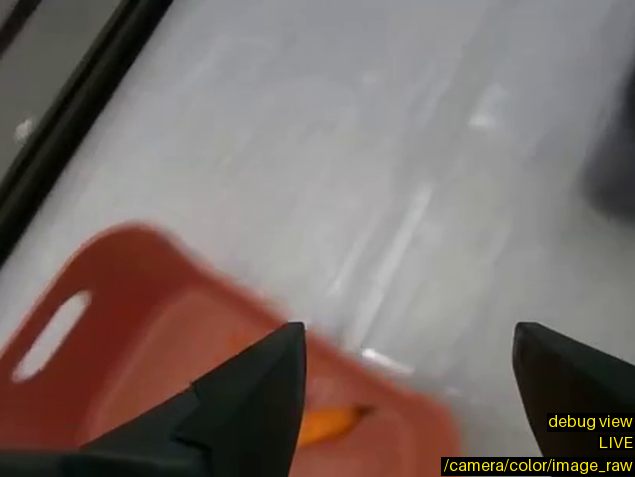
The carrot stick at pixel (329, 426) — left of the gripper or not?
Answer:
yes
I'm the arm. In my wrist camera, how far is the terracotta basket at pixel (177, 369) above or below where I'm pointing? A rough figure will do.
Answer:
down: 0.10 m
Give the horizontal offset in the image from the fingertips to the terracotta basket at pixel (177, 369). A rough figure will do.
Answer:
left: 0.12 m
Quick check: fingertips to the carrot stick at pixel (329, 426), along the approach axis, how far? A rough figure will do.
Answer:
roughly 0.13 m
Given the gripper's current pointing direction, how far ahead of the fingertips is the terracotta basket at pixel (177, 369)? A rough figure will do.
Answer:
roughly 0.16 m
